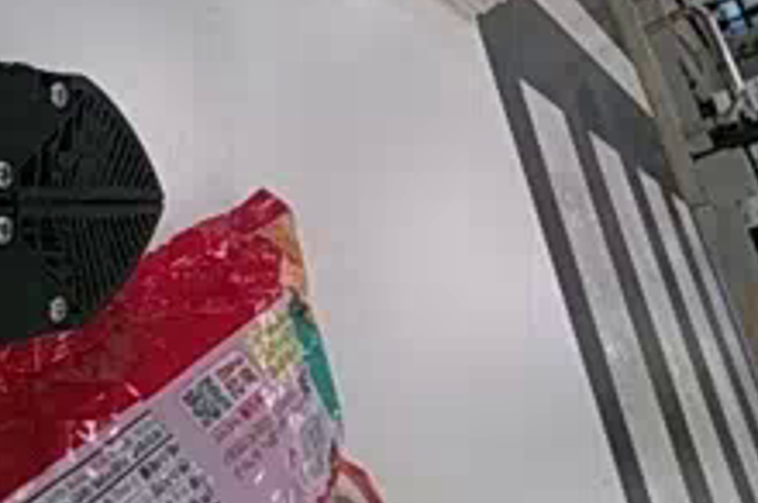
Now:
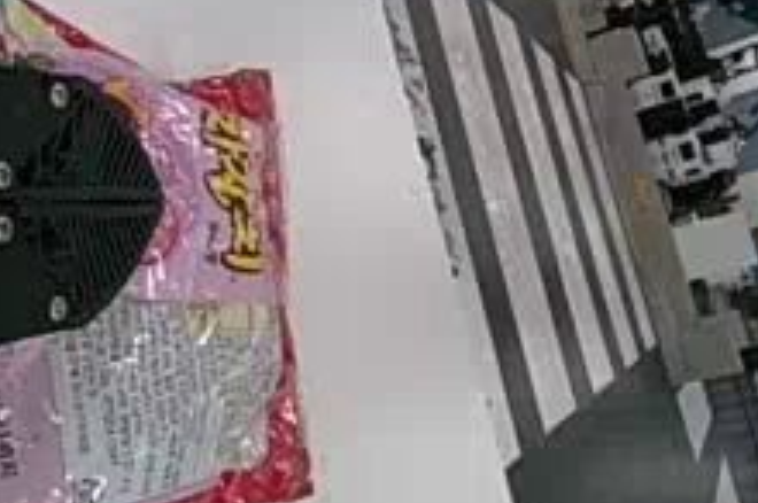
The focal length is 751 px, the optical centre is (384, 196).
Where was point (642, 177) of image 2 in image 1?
out of view
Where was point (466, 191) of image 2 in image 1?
[588, 342]
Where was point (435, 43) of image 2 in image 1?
[544, 183]
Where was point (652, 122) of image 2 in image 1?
out of view
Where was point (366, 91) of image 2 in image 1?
[559, 390]
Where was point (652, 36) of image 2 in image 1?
out of view
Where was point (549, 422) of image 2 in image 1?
out of view
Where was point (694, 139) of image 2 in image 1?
out of view
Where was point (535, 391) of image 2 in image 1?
out of view
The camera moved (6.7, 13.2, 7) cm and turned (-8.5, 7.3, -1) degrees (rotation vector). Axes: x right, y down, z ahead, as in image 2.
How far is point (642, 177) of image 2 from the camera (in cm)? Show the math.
Match in image 1: out of view, so can't triangulate
Depth ~ 732.4 cm
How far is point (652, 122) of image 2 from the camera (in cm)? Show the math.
Match in image 1: out of view, so can't triangulate
Depth ~ 887.8 cm
